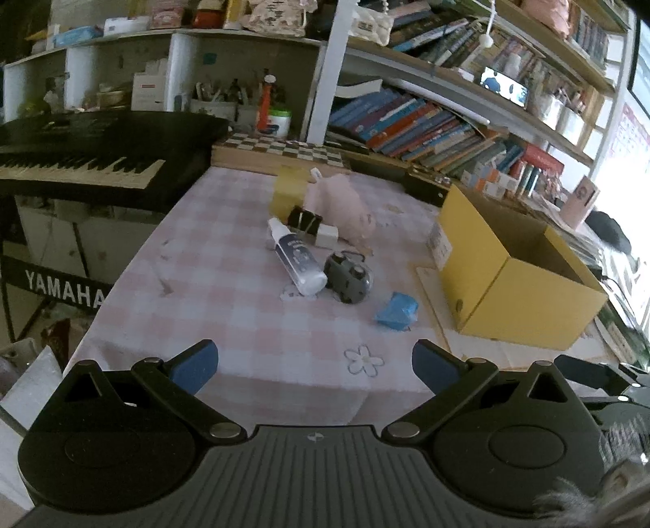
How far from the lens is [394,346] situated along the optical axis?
305 millimetres

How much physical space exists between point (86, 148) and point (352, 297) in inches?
25.81

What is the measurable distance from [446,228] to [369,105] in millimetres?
460

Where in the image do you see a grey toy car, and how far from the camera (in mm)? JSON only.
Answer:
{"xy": [349, 277], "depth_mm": 329}

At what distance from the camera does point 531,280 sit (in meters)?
0.280

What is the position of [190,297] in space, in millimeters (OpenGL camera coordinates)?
(-127, -28, -296)

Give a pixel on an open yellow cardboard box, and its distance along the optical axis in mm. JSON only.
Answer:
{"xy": [512, 280], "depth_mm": 284}

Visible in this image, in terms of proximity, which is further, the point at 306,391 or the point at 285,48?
the point at 285,48

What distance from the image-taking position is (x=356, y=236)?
1.415 ft

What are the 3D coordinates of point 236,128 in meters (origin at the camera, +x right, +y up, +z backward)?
(-0.213, 0.388, -0.753)

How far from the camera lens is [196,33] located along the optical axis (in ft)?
1.866

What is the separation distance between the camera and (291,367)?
259 millimetres

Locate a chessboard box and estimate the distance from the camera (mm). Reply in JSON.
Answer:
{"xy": [280, 150], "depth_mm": 598}

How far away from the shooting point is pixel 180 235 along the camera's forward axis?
1.224 feet

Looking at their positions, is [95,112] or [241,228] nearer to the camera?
[241,228]

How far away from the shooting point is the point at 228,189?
19.94 inches

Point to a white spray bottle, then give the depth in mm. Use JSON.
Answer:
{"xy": [296, 262], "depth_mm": 331}

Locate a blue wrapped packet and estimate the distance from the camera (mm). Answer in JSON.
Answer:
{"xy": [397, 311], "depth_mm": 316}

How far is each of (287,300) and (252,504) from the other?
0.286 metres

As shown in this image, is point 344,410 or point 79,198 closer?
point 344,410

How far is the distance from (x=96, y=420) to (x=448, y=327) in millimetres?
366

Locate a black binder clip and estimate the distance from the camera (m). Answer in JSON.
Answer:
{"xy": [305, 221], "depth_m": 0.399}

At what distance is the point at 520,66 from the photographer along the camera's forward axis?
571 mm
